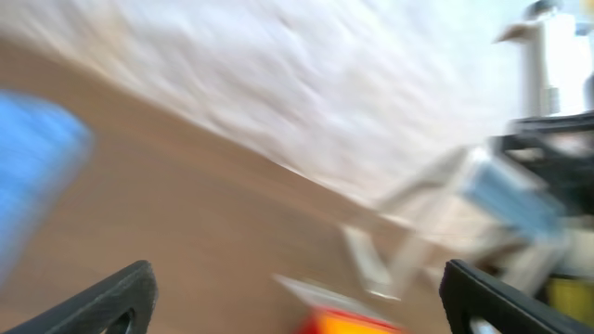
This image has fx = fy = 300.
Estimate the distance that separates the spot at 471,47 and the spot at 47,80.
A. 796 mm
B. 3166 mm
C. 1261 mm
D. 1998 mm
A. 796 mm
Camera distance of the spot at 71,98?
A. 723 mm
B. 417 mm
B. 417 mm
Estimate how far from the lens the spot at 471,47 is.
A. 662 mm
B. 1347 mm
A. 662 mm
From the viewpoint of this shot, is the spot at 213,57 under 200 mm away?
A. Yes
B. No
B. No
is the spot at 383,47 closer than 300 mm to the camera
A. No
B. Yes
A. No
The spot at 119,80 and the spot at 284,290: which one is nearer to the camera?
A. the spot at 119,80
B. the spot at 284,290
B. the spot at 284,290
Need depth of the spot at 47,80 from the camera.
A. 609 mm
B. 417 mm
C. 285 mm
B. 417 mm
